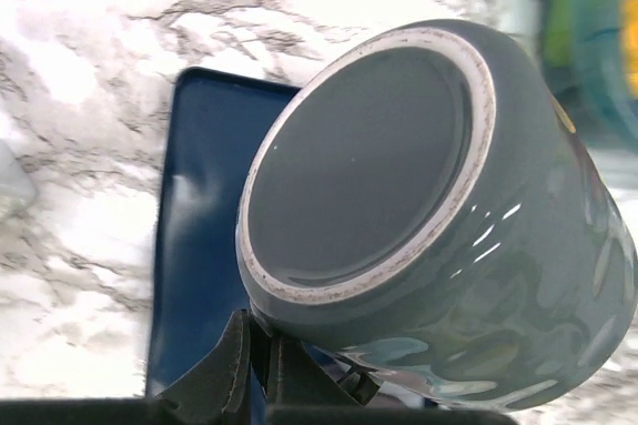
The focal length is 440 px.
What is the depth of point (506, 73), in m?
0.09
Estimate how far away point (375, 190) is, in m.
0.10
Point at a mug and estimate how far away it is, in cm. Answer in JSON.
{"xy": [432, 233], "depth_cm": 8.8}
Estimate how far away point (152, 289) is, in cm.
28.9
